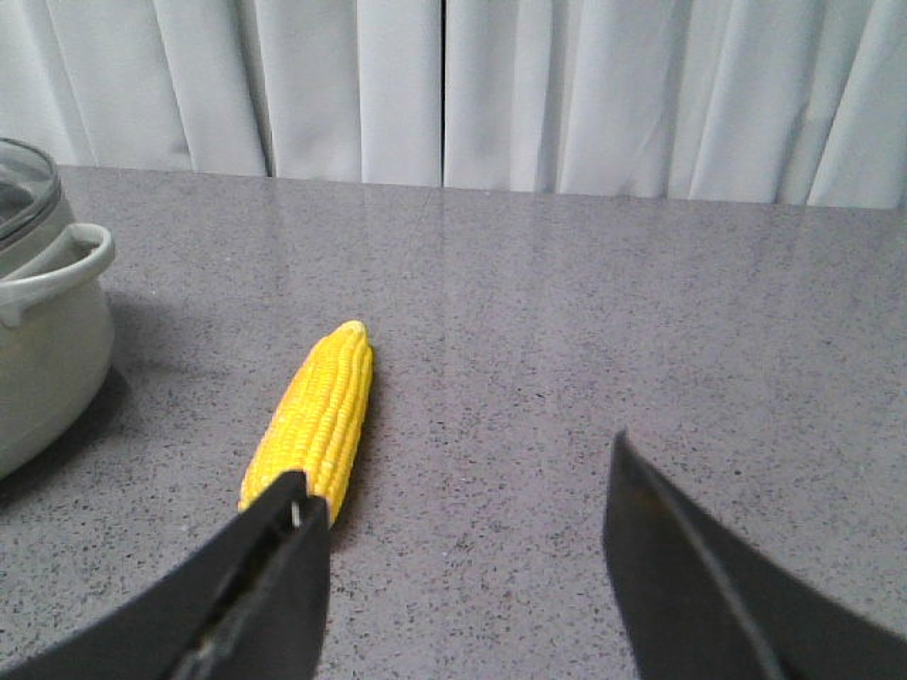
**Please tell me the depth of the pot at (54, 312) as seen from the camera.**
37.6 centimeters

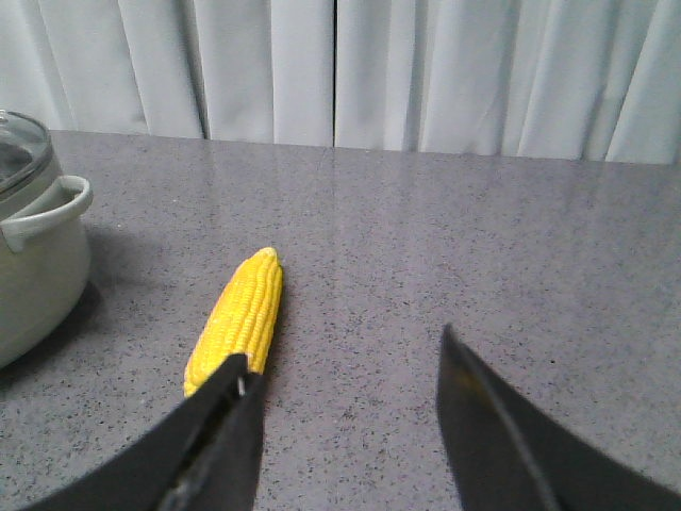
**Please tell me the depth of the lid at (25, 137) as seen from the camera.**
43.8 centimeters

